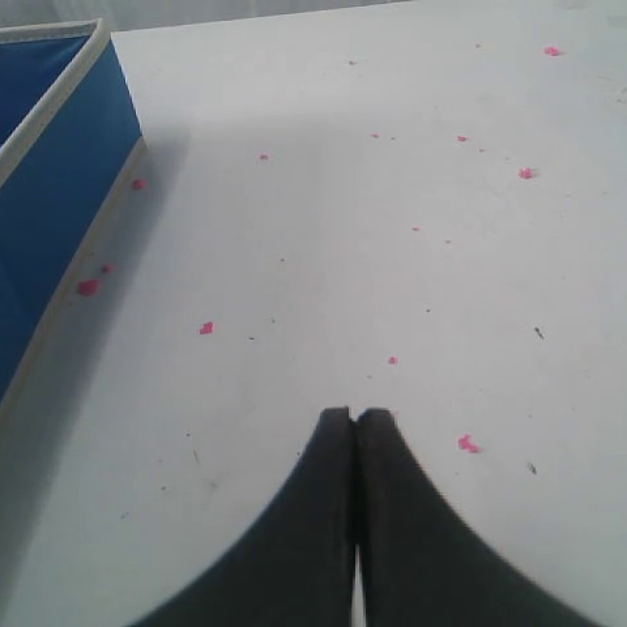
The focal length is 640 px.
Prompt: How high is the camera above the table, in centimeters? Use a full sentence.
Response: The camera is 24 cm above the table.

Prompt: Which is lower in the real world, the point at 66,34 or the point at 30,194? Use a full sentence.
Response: Of the point at 66,34 and the point at 30,194, the point at 30,194 is lower.

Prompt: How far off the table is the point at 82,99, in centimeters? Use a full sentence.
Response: Measured up from the table, the point at 82,99 is at 7 cm.

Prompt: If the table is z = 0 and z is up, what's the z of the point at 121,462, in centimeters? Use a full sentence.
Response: The point at 121,462 is 0 cm above the table.

